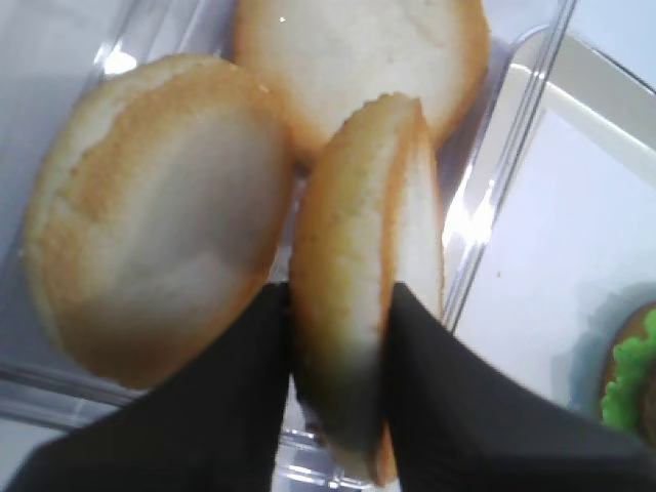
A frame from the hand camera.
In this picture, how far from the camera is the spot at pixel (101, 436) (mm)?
Roughly 59 mm

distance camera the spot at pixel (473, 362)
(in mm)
Roughly 81 mm

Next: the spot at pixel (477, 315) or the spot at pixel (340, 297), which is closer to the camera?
The spot at pixel (340, 297)

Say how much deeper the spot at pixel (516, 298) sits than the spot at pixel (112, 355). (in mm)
Roughly 121 mm

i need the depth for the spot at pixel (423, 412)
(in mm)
Roughly 73 mm

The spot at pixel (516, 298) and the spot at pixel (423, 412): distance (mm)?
Roughly 191 mm

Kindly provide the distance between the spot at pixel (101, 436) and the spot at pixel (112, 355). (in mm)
Roughly 74 mm

